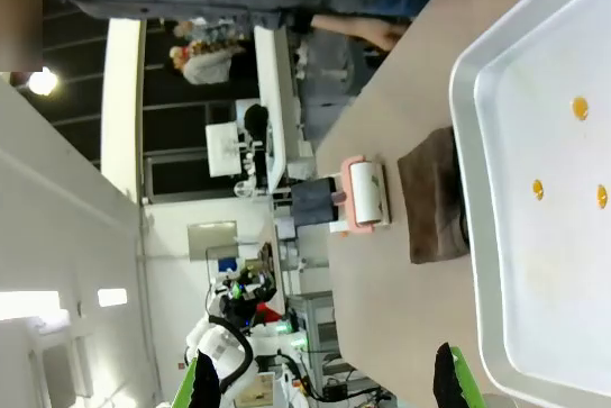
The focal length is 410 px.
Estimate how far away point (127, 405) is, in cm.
431.3
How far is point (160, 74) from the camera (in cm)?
613.8
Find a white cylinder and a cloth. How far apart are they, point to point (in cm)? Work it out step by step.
White cylinder: pixel (365, 178), depth ≈ 69.6 cm
Cloth: pixel (429, 174), depth ≈ 52.9 cm
Difference in the image plane ≈ 6.6 cm
Depth difference = 69.6 - 52.9 = 16.7 cm
Straight-line distance = sqrt(difference in the image plane^2 + depth difference^2) = sqrt(6.6^2 + 16.7^2) = 18.0 cm
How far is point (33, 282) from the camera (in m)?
2.490
